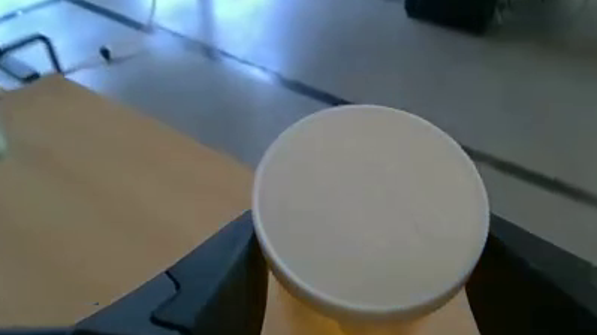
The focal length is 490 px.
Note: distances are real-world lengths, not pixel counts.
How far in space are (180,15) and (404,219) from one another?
2.64 metres

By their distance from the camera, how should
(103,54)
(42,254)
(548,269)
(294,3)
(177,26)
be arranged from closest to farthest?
(548,269) → (42,254) → (103,54) → (177,26) → (294,3)

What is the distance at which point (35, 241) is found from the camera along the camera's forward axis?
27.3cm

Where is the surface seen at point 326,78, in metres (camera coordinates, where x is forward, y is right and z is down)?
(2.078, 0.126, -0.386)

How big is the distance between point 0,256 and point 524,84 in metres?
2.08

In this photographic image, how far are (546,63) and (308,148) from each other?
2355 mm

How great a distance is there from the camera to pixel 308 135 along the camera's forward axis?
0.10 m

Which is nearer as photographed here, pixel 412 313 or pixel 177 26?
pixel 412 313

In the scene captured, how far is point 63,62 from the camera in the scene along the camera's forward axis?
2186 mm

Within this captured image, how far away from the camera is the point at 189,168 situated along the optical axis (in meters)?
0.31

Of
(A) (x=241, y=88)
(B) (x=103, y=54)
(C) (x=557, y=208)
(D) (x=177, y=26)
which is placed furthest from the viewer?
(D) (x=177, y=26)

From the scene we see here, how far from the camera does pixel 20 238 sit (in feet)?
0.90

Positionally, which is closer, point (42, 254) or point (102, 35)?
point (42, 254)

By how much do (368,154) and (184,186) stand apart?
21.9 centimetres

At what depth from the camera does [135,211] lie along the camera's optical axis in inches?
11.23

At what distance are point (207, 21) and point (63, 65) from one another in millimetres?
716

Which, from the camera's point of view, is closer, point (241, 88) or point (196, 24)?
point (241, 88)

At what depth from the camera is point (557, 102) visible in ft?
6.18

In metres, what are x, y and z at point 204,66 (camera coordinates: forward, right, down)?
(2.167, -0.417, -0.453)

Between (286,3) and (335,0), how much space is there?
0.28 metres

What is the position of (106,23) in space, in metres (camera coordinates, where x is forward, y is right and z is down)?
(2.462, -0.966, -0.733)

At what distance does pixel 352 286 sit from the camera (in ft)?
0.27

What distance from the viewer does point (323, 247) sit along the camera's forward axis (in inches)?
3.38
